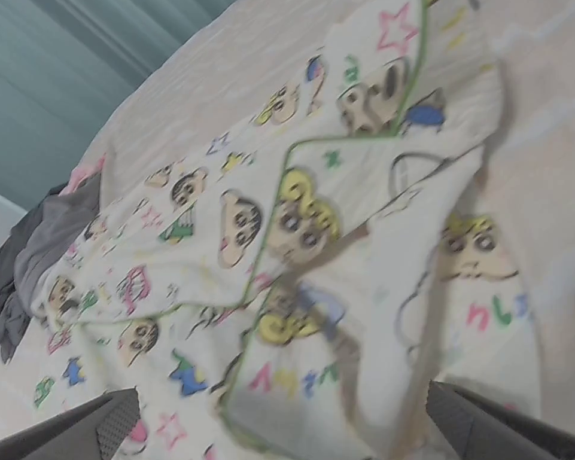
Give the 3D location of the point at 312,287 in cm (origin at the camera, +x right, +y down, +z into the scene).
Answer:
(1.2, 2.8, 15.0)

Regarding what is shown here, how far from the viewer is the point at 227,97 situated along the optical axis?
0.387 meters

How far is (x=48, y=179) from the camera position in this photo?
1.771 m

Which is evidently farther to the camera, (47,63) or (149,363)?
(47,63)

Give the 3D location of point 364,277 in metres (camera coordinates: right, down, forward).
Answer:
(0.035, 0.021, 0.136)

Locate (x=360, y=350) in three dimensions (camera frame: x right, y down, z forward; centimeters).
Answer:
(3.0, 4.9, 11.9)

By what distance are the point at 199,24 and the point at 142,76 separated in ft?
1.288

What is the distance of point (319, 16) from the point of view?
36.1 centimetres

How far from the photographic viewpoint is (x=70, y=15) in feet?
3.464

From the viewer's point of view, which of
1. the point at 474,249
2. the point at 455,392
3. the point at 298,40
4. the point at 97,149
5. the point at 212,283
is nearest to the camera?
the point at 455,392

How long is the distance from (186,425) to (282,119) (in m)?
0.231

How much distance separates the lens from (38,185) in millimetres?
1794

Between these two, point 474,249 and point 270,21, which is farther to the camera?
point 270,21

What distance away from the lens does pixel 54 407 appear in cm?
25.2

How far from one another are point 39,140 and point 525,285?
2.229m

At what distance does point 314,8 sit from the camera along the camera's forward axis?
399mm

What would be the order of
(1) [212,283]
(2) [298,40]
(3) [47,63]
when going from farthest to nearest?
(3) [47,63]
(2) [298,40]
(1) [212,283]

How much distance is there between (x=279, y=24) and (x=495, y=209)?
47.5 centimetres

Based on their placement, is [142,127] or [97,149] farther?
[97,149]

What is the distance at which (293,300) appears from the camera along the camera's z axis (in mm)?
150

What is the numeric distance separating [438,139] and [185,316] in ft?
0.594

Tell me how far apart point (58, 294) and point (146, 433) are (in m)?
0.315

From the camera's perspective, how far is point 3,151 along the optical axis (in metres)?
1.522
